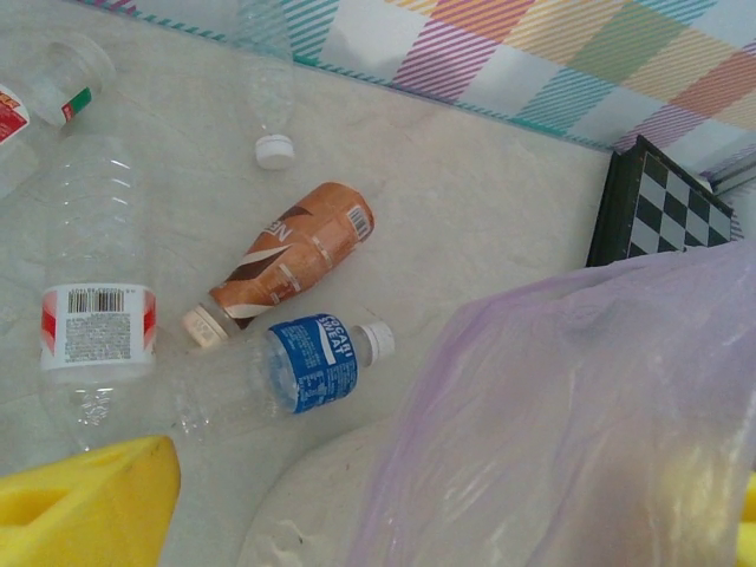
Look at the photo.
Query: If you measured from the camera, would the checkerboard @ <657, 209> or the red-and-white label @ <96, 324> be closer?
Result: the red-and-white label
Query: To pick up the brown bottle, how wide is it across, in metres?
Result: 0.050 m
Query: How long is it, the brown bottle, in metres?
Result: 0.162 m
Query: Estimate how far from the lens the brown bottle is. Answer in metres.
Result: 0.346 m
